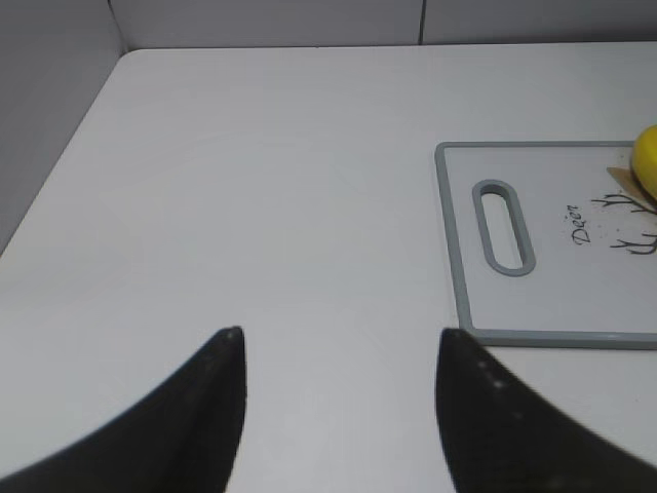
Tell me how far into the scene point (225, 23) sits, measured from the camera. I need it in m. Point (225, 23) is at a depth of 0.661 meters.
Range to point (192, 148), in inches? The z-distance from the camera to point (192, 148) is 21.4 inches.
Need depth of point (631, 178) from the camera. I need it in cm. The camera is separated from point (631, 178) by 47.4 centimeters.
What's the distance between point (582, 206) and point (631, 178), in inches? Point (582, 206) and point (631, 178) sit about 2.6 inches from each other.
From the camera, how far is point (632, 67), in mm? Along the camera's viewing axis, point (632, 67) is 604 millimeters out.
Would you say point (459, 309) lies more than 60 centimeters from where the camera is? nope
